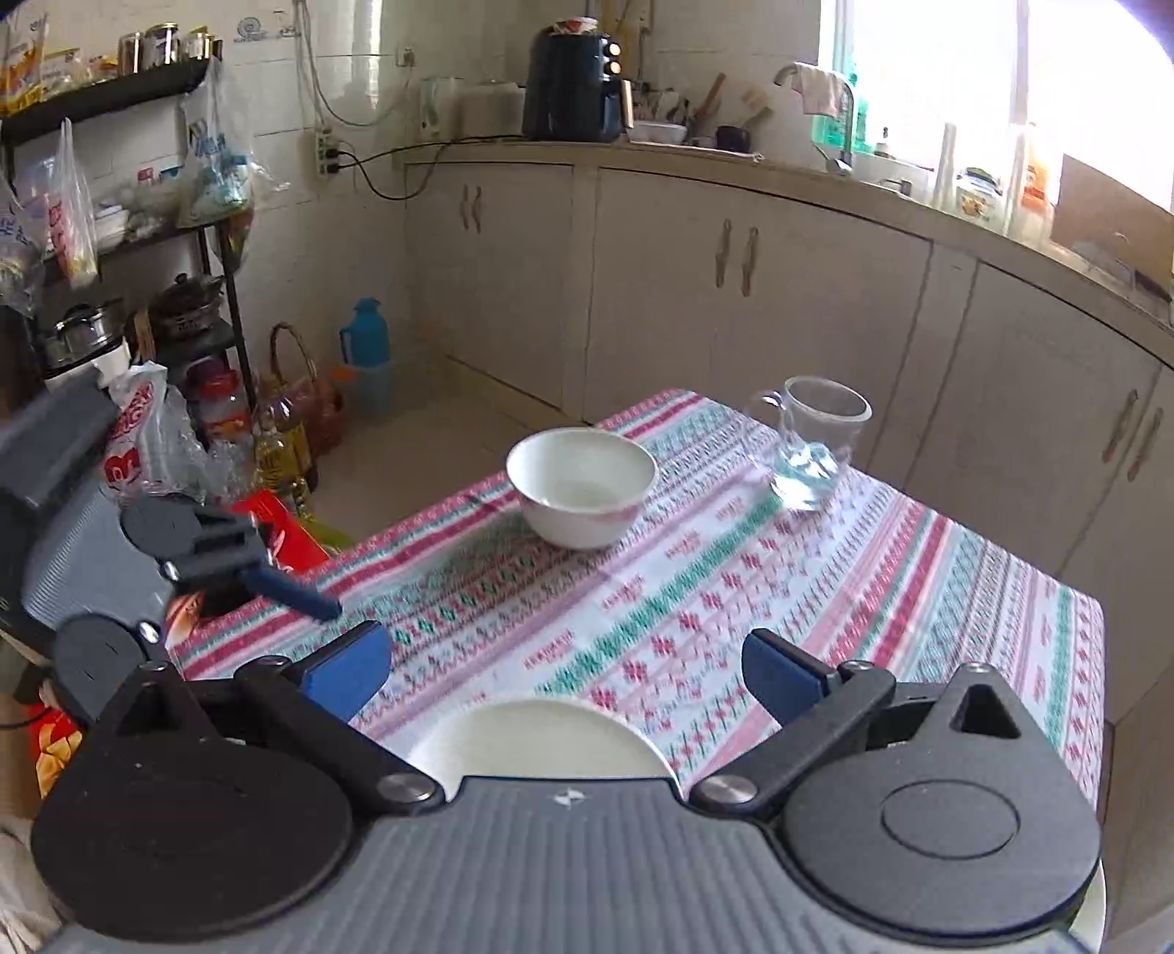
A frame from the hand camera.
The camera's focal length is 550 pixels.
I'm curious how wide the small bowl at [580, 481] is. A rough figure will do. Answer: Close to 11 cm.
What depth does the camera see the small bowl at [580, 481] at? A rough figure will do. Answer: The depth is 44 cm.
